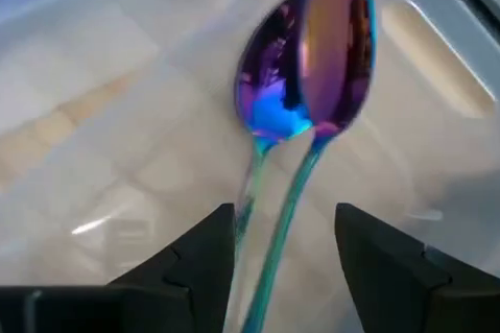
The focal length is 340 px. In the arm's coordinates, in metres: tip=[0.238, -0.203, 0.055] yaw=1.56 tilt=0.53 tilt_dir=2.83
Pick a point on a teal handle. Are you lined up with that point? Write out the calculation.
Teal handle: pixel (262, 301)
Spot straight below the gripper: (258, 212)
Offset right in the picture: about 0.001 m
Offset up in the picture: about -0.042 m
Picture right, in the arm's axes = (cos(yaw), sin(yaw)) = (cos(1.56), sin(1.56)) = (0.011, 1.000)
Picture up, in the arm's axes = (-sin(yaw), cos(yaw)) = (-1.000, 0.011)
Move = offset right * picture right + offset up * picture up = 0.001 * (0.011, 1.000) + (-0.042) * (-1.000, 0.011) = (0.042, 0.001) m
Goal = tip + move = (0.238, -0.203) + (0.042, 0.001) = (0.280, -0.202) m
Length of the move = sqrt(0.042^2 + 0.001^2) = 0.042 m
Lined up (within 0.02 m)? 0.042 >= 0.02, so no
